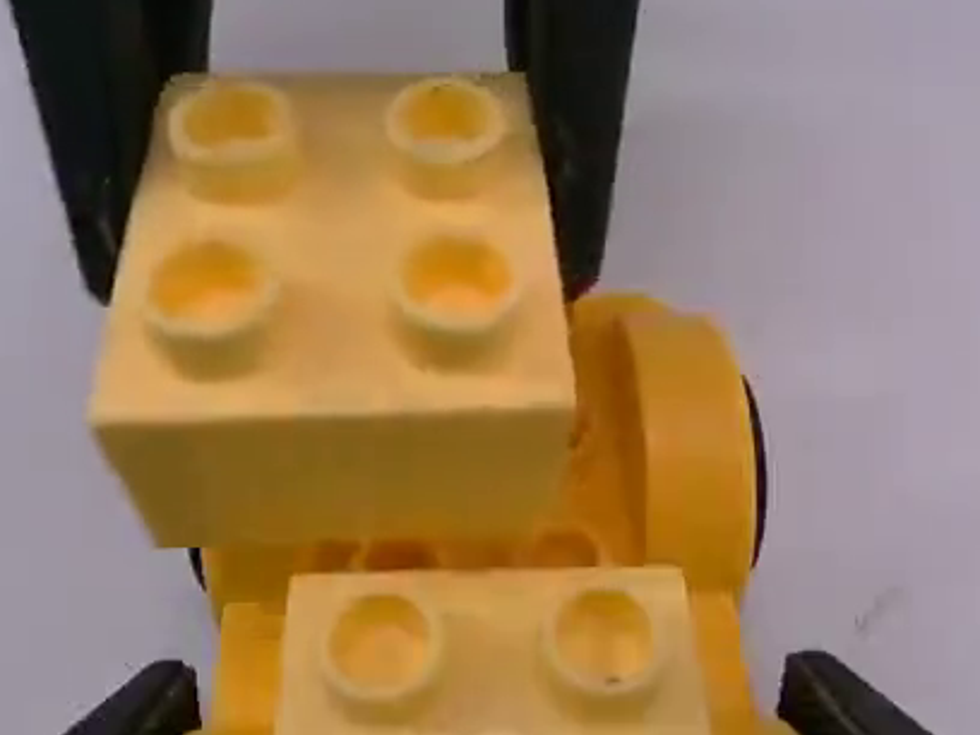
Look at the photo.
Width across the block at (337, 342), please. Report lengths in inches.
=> 1.2 inches
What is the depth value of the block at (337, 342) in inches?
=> 2.5 inches
